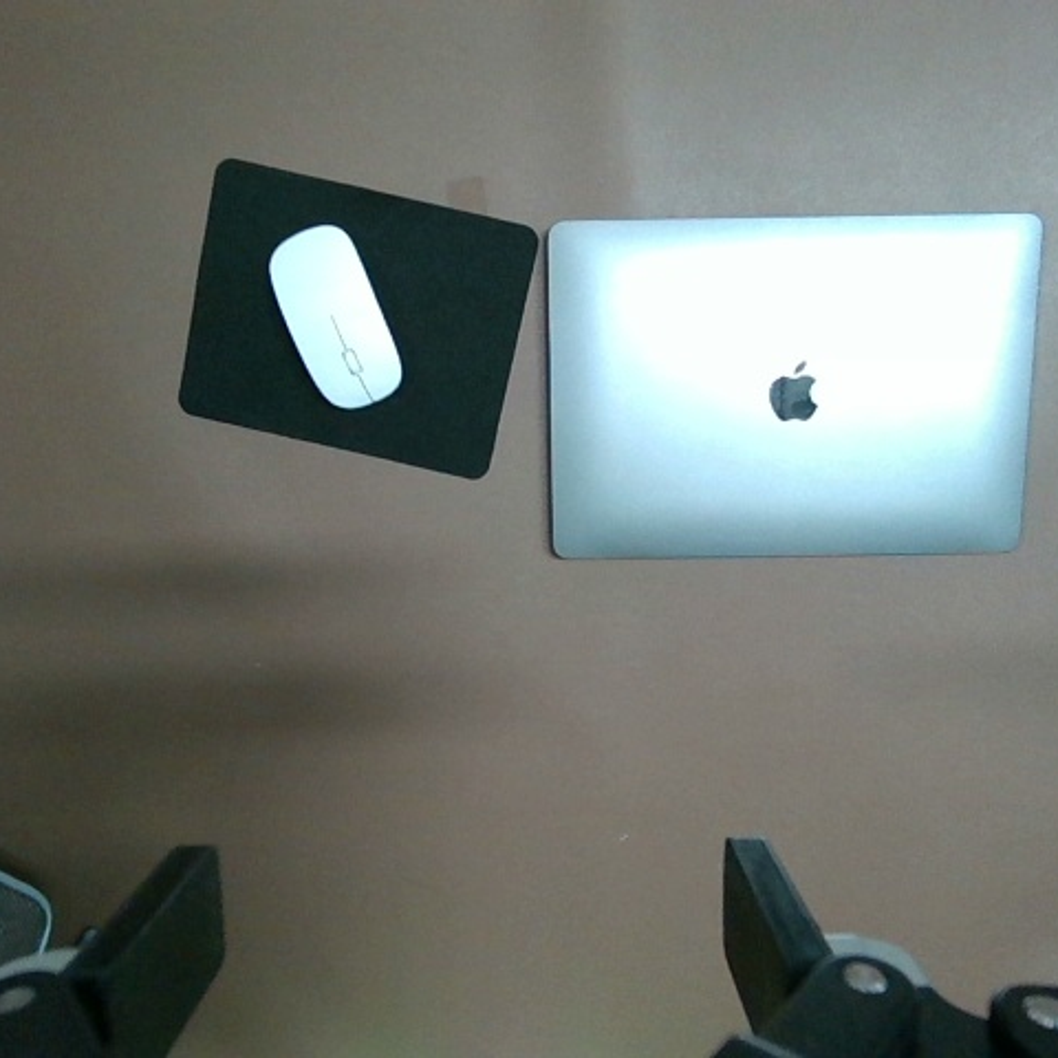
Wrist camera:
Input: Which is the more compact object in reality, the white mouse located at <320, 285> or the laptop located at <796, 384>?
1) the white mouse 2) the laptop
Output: 1) the white mouse
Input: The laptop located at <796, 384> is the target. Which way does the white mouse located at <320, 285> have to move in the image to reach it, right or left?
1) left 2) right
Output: 2) right
